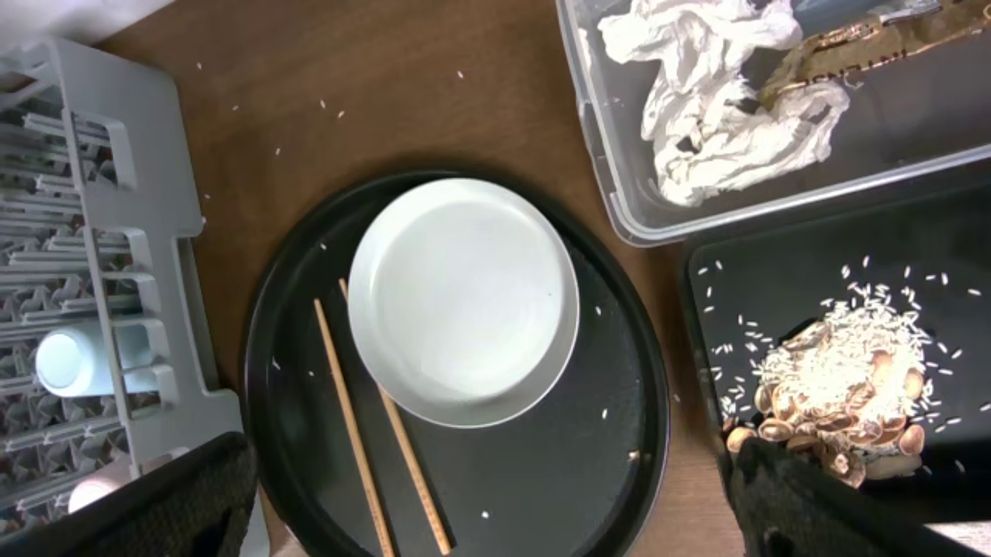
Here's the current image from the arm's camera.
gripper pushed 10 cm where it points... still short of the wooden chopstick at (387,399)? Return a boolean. true
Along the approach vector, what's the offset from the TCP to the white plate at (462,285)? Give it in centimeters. 28.3 cm
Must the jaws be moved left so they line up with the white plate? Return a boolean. true
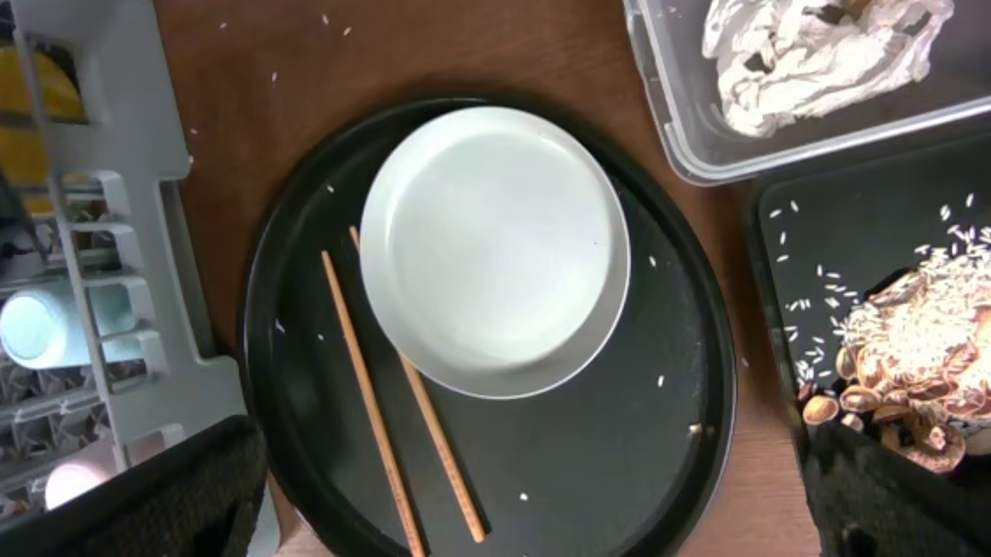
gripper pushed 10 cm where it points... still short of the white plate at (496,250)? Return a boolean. true
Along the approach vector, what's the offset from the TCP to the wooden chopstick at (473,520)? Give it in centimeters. 20.9 cm
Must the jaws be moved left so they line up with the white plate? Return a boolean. true
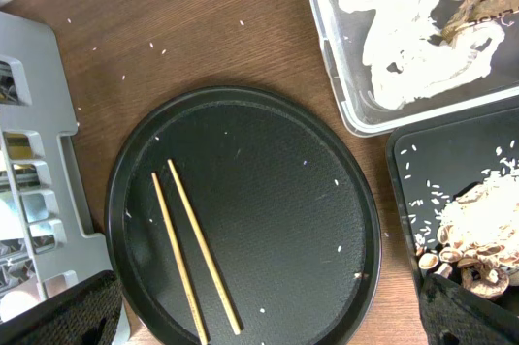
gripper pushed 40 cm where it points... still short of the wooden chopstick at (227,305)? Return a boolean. false
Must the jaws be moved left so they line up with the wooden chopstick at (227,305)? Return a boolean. true
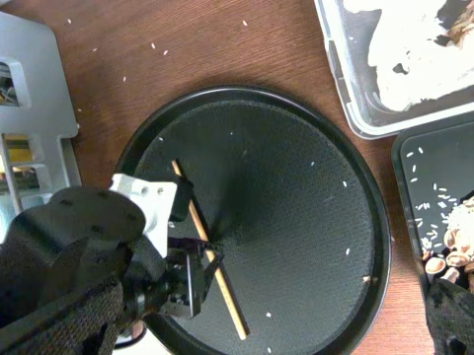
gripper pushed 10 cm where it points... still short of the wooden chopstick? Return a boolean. true
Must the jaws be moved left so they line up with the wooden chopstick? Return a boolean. true
